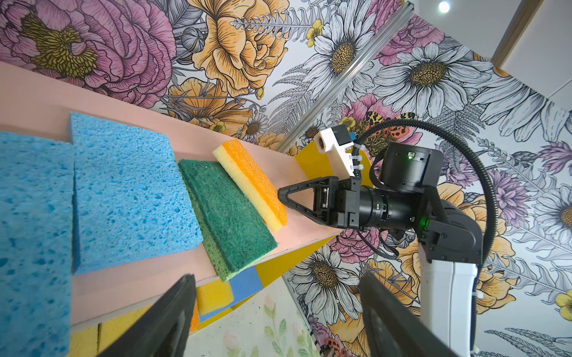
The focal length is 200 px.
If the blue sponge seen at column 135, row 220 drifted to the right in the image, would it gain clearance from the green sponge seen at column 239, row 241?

No

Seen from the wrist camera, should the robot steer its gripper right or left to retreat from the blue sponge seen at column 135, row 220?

Right

